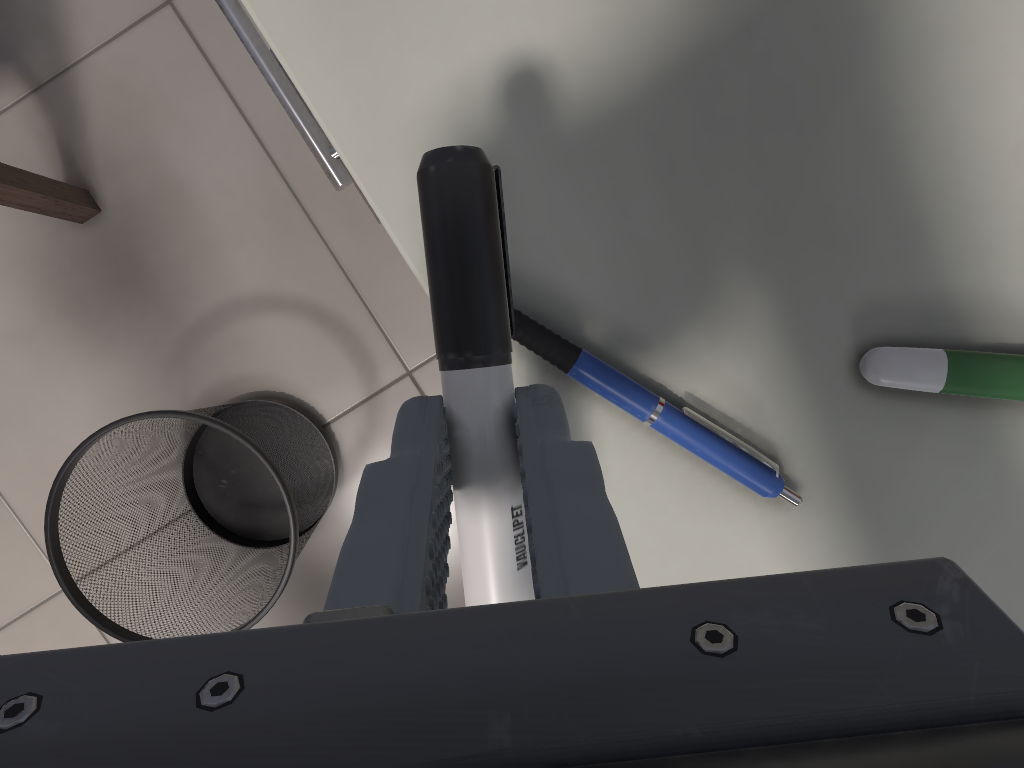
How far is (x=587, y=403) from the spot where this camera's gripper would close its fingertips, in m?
0.069

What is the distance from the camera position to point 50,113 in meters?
0.926

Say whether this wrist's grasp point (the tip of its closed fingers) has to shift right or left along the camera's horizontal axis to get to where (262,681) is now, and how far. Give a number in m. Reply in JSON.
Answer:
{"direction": "left", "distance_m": 0.018}

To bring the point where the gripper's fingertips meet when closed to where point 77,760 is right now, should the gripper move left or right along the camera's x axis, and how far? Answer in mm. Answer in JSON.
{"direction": "left", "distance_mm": 33}

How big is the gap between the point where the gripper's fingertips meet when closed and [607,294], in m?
0.080

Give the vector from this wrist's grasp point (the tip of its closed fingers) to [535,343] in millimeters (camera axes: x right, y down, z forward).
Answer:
(15, -23, 49)

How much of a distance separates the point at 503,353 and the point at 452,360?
0.012 metres

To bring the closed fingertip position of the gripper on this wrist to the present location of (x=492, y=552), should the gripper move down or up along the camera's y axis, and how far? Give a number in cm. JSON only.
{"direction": "down", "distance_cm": 2.8}

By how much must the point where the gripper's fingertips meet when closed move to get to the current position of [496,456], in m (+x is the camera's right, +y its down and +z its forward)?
(0.004, 0.006, -0.012)

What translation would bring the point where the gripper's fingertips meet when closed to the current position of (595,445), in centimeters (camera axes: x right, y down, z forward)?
(3.5, 1.0, 6.3)

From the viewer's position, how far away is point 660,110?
8.47 inches

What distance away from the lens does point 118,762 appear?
6.1cm

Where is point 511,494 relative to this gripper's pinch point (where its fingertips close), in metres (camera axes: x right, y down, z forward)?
(0.007, 0.015, -0.010)

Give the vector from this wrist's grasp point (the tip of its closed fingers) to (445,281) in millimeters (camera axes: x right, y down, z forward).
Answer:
(-8, -33, -15)

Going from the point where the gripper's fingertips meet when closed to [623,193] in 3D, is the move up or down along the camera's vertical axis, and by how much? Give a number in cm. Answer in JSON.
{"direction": "up", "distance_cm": 7.2}

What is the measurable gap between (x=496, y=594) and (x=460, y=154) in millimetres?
99

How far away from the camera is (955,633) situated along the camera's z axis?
0.066 metres

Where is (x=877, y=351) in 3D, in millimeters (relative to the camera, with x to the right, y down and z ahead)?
(119, -11, 218)

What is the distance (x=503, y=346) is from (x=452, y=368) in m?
0.013

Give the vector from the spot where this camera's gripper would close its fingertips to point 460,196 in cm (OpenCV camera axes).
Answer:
(-0.4, -5.1, -1.7)
